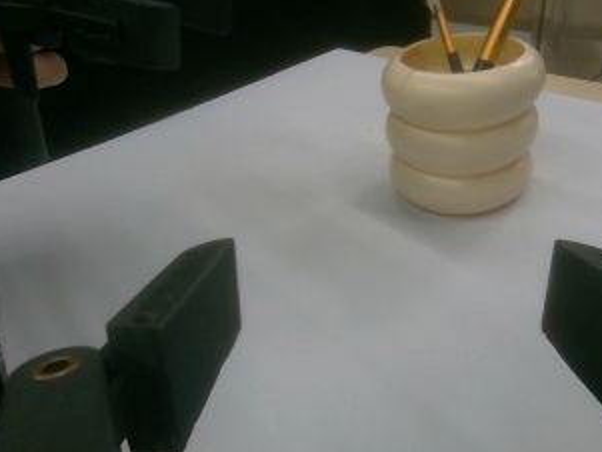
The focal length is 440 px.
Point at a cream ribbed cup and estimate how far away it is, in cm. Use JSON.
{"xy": [463, 119], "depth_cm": 25.3}
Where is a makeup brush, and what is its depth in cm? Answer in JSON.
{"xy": [497, 35], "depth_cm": 28.1}
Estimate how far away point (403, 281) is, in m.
0.264
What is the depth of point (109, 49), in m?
0.162
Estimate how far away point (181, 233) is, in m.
0.332
